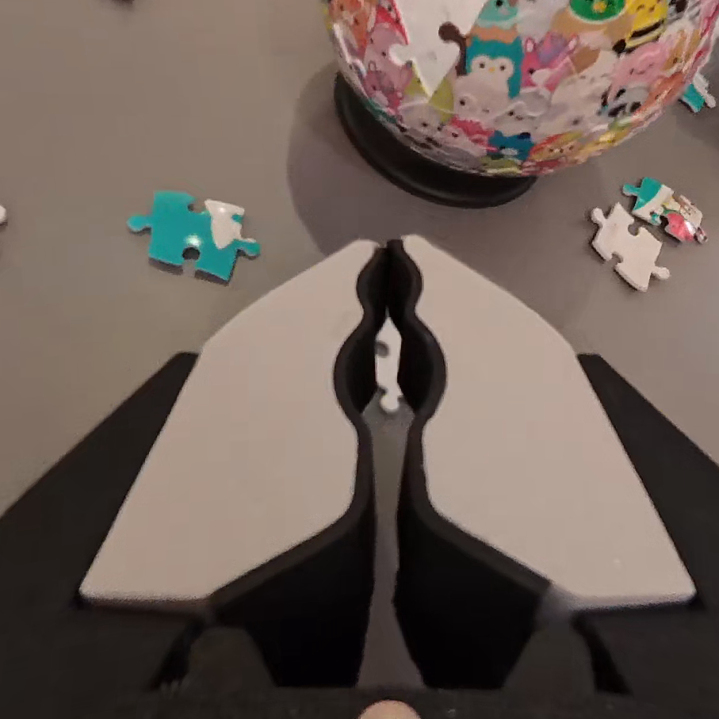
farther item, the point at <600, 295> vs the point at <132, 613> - the point at <600, 295>
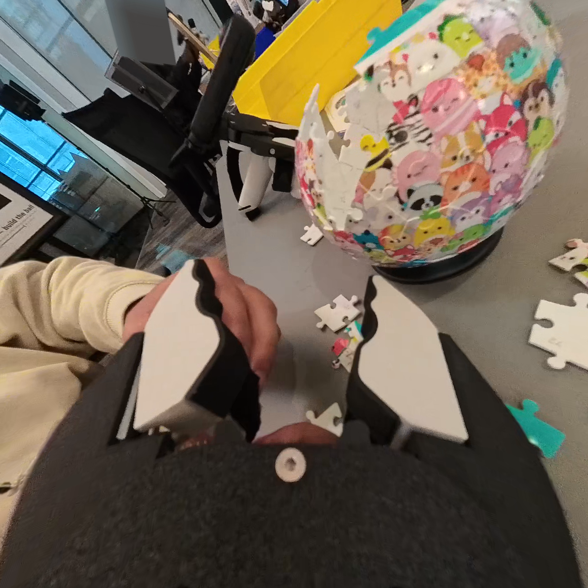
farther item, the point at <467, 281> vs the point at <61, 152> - the point at <61, 152>
